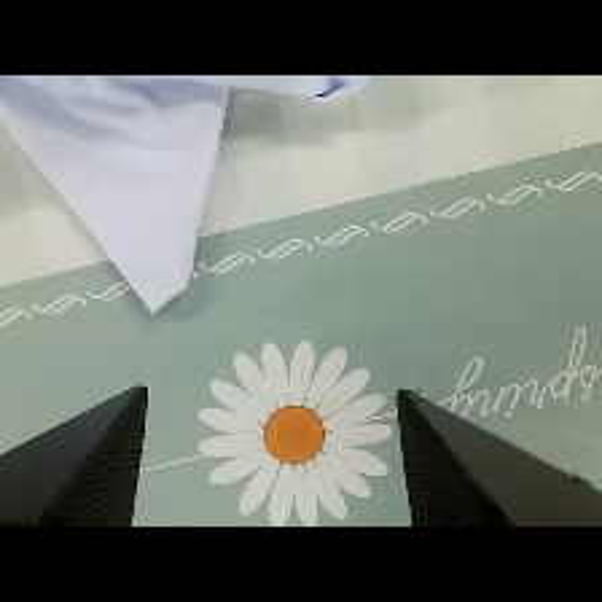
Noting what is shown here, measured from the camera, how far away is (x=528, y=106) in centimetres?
37.8

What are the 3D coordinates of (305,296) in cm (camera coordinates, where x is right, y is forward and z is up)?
(1.5, 39.2, 0.9)

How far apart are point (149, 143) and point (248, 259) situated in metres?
0.089

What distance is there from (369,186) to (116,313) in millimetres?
170

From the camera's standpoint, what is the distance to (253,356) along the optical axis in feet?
1.302

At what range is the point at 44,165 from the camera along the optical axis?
0.378 metres

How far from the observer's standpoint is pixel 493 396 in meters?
0.402

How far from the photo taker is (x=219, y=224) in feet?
1.265

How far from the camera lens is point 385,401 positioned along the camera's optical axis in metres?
0.402

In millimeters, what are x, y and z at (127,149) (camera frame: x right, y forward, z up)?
(-89, 378, 95)

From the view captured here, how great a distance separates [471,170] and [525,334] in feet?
0.346

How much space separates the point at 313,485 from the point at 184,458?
8.3cm

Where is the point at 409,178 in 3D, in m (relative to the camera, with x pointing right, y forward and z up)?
(0.077, 0.383, 0.079)

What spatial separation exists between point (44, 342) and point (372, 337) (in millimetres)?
201

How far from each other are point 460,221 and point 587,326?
0.102 metres

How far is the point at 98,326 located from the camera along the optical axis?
394mm

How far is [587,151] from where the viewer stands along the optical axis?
0.382 m

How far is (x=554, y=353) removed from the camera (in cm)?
39.8
